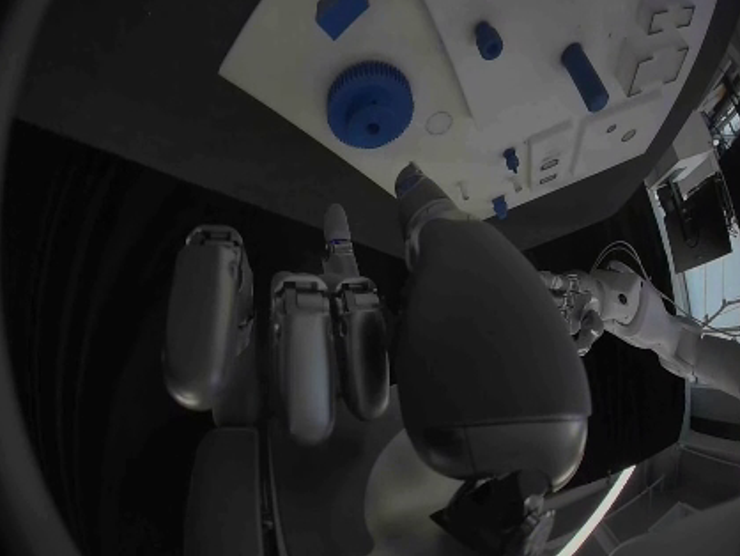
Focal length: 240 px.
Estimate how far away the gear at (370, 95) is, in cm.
13.6
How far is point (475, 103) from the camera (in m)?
0.153
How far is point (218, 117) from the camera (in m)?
0.141
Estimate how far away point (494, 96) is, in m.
0.148
